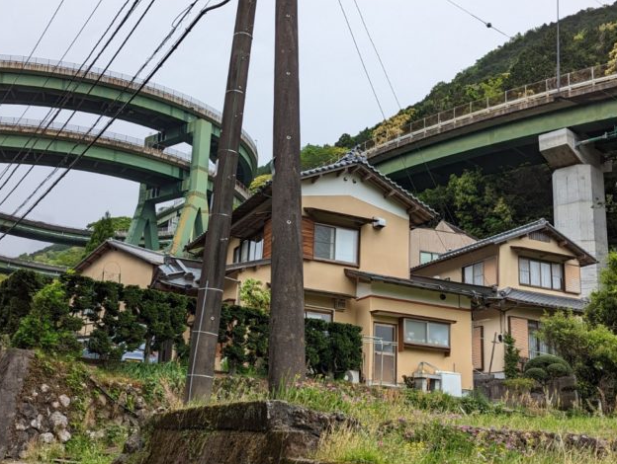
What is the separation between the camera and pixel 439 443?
6.49 meters

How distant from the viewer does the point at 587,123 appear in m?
44.4

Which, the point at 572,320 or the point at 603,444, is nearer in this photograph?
the point at 603,444

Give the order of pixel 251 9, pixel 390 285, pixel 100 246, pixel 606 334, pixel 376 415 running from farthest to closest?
pixel 100 246 > pixel 390 285 > pixel 606 334 > pixel 251 9 > pixel 376 415

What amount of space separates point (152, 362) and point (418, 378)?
9701 millimetres

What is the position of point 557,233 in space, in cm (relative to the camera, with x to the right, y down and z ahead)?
(1264, 9, 3323)

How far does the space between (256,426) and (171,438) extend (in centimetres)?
225

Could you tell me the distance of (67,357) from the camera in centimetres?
1269

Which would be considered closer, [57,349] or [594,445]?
[594,445]

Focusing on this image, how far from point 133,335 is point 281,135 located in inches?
228

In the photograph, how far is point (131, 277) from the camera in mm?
26643

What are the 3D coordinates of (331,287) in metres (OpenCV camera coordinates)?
(0.84, 2.05, 23.58)

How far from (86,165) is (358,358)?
163ft

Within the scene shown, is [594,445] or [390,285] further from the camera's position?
[390,285]

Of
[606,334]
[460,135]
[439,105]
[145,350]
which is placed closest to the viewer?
[145,350]

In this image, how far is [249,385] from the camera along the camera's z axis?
553 inches

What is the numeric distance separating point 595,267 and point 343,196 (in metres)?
25.8

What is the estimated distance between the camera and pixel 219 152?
10.7 m

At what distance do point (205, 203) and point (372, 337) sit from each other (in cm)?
4066

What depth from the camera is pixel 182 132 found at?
211 ft

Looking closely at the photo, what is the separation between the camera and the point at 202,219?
6336cm

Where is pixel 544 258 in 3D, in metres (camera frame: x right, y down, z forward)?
(12.12, 1.37, 33.55)

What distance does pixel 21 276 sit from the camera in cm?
1391
